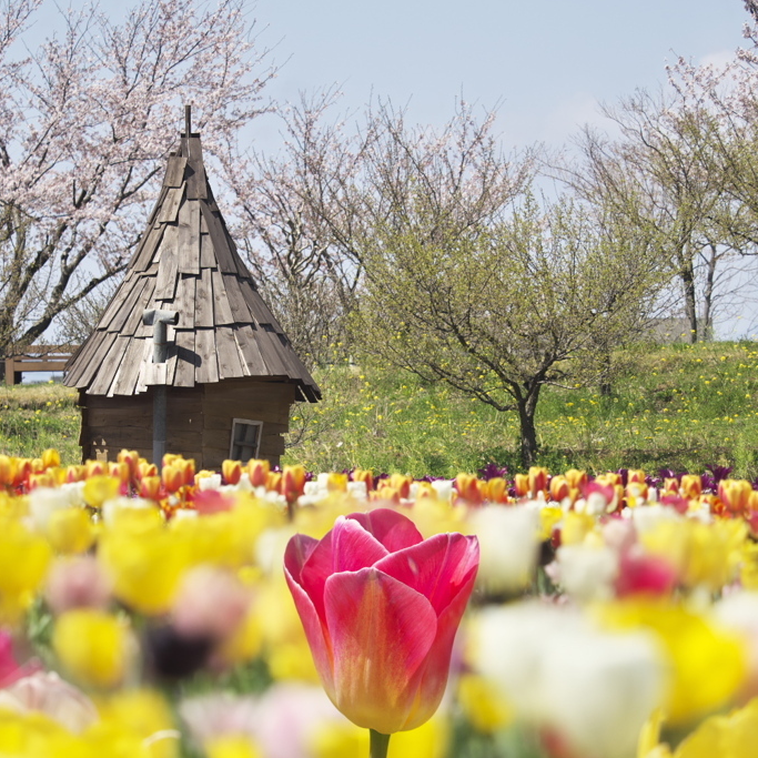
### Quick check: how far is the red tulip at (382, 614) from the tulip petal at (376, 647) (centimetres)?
Roughly 1.0 centimetres.

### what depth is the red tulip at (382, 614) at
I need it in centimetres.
Looks like 44.5 centimetres.

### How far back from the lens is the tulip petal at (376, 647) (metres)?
That's 0.443 metres.

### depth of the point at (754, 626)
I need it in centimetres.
I'd say 46.9 centimetres.

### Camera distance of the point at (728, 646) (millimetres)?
Close to 463 millimetres.

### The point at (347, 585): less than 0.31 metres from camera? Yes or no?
no

